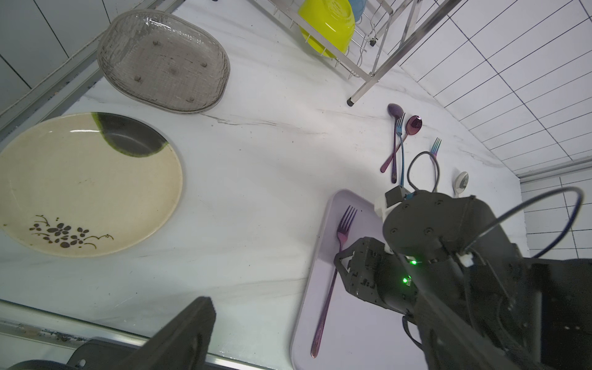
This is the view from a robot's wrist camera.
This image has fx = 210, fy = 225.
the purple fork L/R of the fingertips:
Right
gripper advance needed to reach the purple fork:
6.3 inches
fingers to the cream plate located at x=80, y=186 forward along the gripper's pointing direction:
5.3 inches
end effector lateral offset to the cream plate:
9.4 inches left
